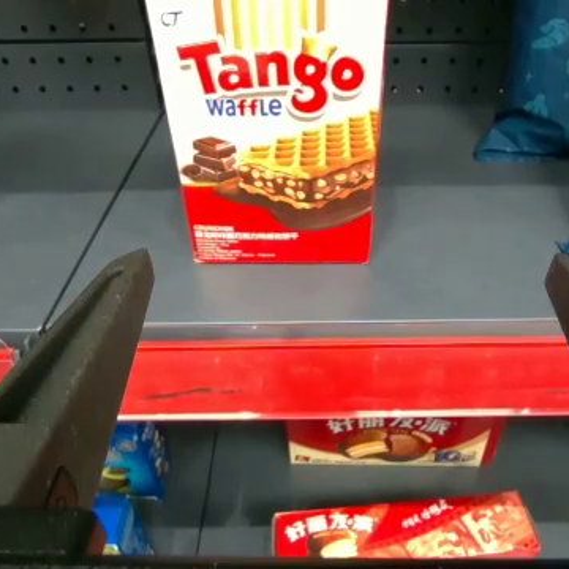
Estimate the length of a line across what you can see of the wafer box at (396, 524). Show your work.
True size ≈ 25.6 cm
Endpoints: (272, 524), (533, 524)
Apparent size = 533 - 272 = 261 px
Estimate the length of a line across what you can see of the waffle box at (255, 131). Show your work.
True size ≈ 10.5 cm
Endpoints: (171, 131), (378, 131)
Apparent size = 378 - 171 = 207 px
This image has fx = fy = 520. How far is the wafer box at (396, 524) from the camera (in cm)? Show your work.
Depth = focal length * true size / apparent size = 520 * 25.6 / 261 = 51.0 cm
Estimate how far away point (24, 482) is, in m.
0.07
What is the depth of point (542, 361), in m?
0.26
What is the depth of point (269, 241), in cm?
29.9
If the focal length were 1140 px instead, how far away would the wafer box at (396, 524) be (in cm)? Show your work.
Depth = focal length * true size / apparent size = 1140 * 25.6 / 261 = 111.8 cm
